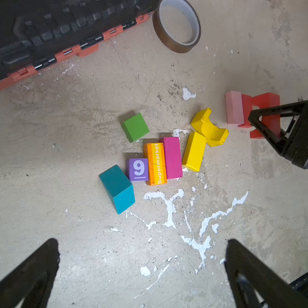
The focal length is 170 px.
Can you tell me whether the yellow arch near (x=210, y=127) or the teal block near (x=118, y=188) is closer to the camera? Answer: The teal block.
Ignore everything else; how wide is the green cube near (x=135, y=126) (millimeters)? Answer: 34 millimeters.
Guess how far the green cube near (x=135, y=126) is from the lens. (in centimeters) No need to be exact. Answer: 25 centimeters.
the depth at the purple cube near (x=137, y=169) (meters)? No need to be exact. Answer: 0.24 meters.
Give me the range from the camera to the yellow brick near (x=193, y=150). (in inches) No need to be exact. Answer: 11 inches.
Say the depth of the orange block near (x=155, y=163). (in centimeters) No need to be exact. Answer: 26 centimeters.
